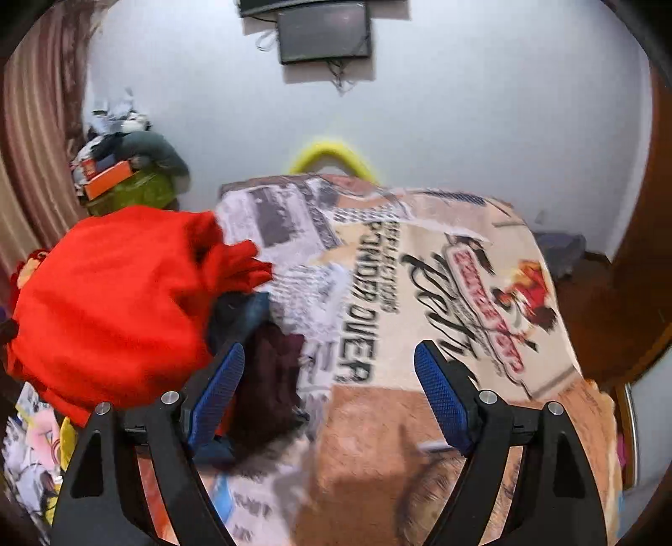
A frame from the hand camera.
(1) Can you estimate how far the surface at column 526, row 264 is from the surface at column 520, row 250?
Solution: 4 cm
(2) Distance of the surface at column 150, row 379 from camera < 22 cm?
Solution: Yes
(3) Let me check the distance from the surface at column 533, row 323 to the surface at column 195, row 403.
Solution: 51 cm
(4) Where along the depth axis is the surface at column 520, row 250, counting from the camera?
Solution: 47 cm
